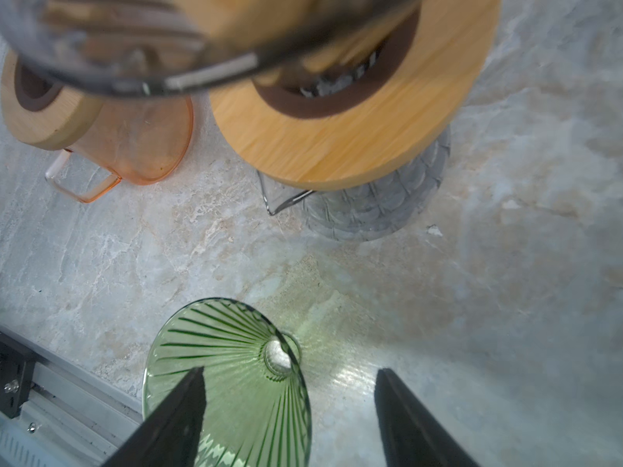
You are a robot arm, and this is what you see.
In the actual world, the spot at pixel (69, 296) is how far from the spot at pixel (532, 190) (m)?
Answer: 0.424 m or so.
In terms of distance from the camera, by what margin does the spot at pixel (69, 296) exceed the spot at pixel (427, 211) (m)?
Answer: by 0.094 m
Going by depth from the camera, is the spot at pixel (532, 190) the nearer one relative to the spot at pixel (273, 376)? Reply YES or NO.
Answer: YES
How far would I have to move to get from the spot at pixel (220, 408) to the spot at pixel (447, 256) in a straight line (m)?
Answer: Best guess: 0.167 m.
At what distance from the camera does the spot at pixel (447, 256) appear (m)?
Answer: 0.173 m, roughly.
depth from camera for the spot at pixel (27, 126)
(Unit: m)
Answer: Depth: 0.156 m.
